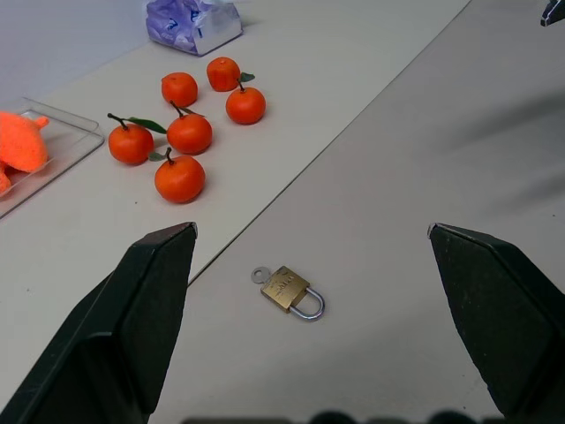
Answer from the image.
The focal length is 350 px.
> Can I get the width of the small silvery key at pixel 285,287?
around 2.3 cm
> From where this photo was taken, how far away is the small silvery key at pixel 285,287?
around 22.1 cm
